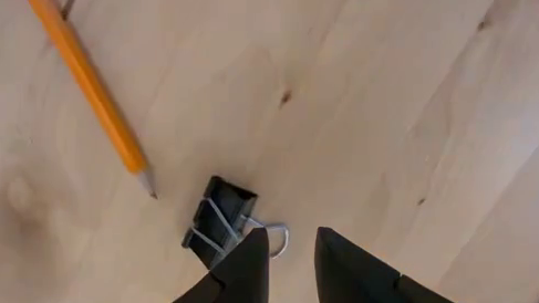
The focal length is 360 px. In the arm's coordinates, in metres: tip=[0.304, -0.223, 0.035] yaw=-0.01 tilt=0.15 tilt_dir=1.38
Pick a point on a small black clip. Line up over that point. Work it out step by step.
Small black clip: at (220, 220)
Spot straight below the gripper: (271, 207)
Offset right in the picture ≈ -0.020 m
Offset up in the picture ≈ -0.004 m
Picture right, in the arm's axes = (cos(yaw), sin(yaw)) = (cos(-0.01), sin(-0.01)) = (1.000, -0.010)
Picture up, in the arm's axes = (-sin(yaw), cos(yaw)) = (0.010, 1.000)
Move = offset right * picture right + offset up * picture up = -0.020 * (1.000, -0.010) + (-0.004) * (0.010, 1.000) = (-0.020, -0.004) m
Goal = tip + move = (0.304, -0.223) + (-0.020, -0.004) = (0.284, -0.227) m
Length of the move = sqrt((-0.020)^2 + (-0.004)^2) = 0.02040 m
Lined up before moving (within 0.02 m)? 0.02040 >= 0.02, so no
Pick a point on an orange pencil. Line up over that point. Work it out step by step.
Orange pencil: at (86, 75)
Spot straight below the gripper: (271, 207)
Offset right in the picture ≈ -0.070 m
Offset up in the picture ≈ 0.052 m
Picture right, in the arm's axes = (cos(yaw), sin(yaw)) = (cos(-0.01), sin(-0.01)) = (1.000, -0.010)
Picture up, in the arm's axes = (-sin(yaw), cos(yaw)) = (0.010, 1.000)
Move = offset right * picture right + offset up * picture up = -0.070 * (1.000, -0.010) + 0.052 * (0.010, 1.000) = (-0.069, 0.053) m
Goal = tip + move = (0.304, -0.223) + (-0.069, 0.053) = (0.235, -0.170) m
Length of the move = sqrt((-0.069)^2 + 0.053^2) = 0.087 m
Lined up before moving (within 0.02 m)? 0.087 >= 0.02, so no
